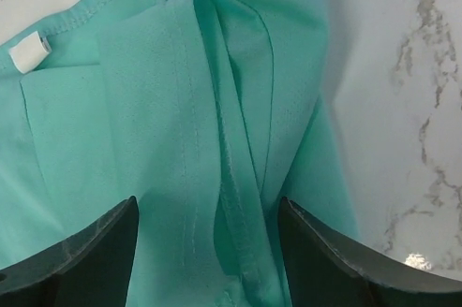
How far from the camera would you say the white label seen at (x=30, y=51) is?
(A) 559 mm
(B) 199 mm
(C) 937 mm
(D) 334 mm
B
